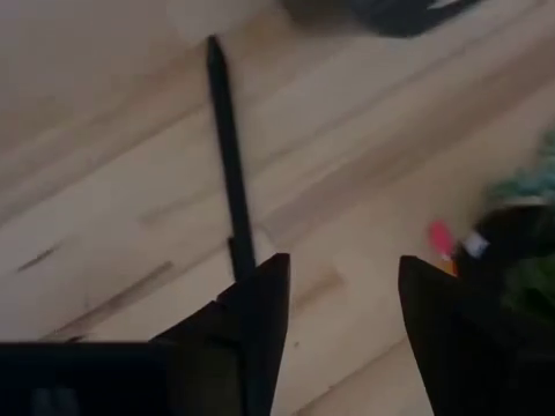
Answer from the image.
For a student exercise: find the displacement, in the gripper frame, from the fingertips to the pen at x=228, y=173.
1: 57 millimeters to the right / 7 millimeters up / 95 millimeters forward
2: 57 millimeters to the left / 7 millimeters up / 95 millimeters forward
2
